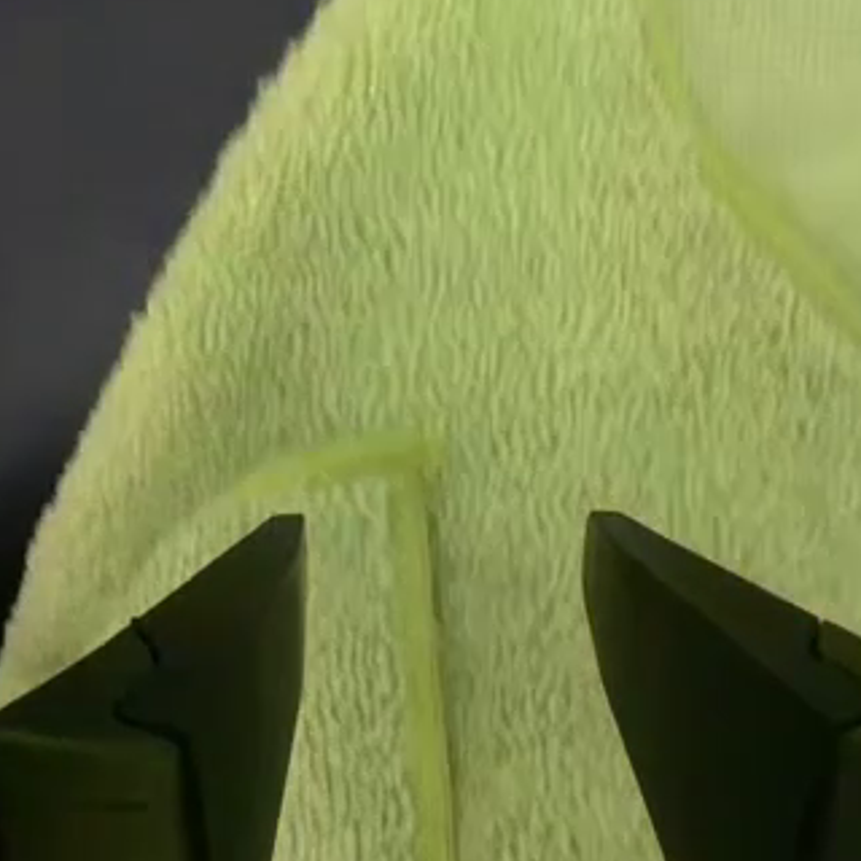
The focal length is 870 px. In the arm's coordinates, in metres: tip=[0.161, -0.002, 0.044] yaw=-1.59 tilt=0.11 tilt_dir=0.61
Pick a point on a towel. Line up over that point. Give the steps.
Towel: at (534, 305)
Going straight down, the gripper lands at: (445, 456)
Gap right in the picture ≈ 0.015 m
Gap up in the picture ≈ 0.025 m
Picture right, in the arm's axes = (cos(yaw), sin(yaw)) = (cos(-1.59), sin(-1.59)) = (-0.019, -1.000)
Picture up, in the arm's axes = (-sin(yaw), cos(yaw)) = (1.000, -0.019)
Move = gap right × picture right + gap up × picture up = 0.015 × (-0.019, -1.000) + 0.025 × (1.000, -0.019) = (0.025, -0.015) m
Goal = tip + move = (0.161, -0.002) + (0.025, -0.015) = (0.186, -0.017) m
Length of the move = √(0.025² + (-0.015)²) = 0.029 m
Lined up already (within 0.02 m)? 0.029 ≥ 0.02, so no
